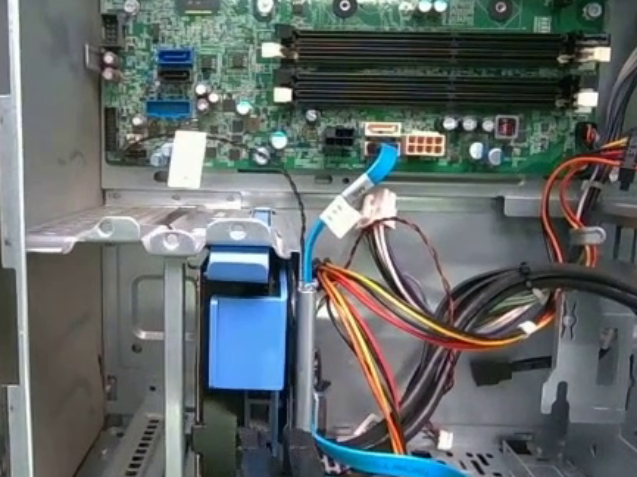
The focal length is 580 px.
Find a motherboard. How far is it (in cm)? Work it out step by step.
Position in the image: (311, 16)
Endpoints: (103, 22), (603, 22)
Size in the image = 603 − 103 = 500 px
True size ≈ 24.1 cm
Distance from the camera = focal length × true size ÷ size in the image = 580 × 24.1 ÷ 500 = 28.0 cm
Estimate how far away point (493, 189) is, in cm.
29.8
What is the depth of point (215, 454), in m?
0.170
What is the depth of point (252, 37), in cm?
28.6
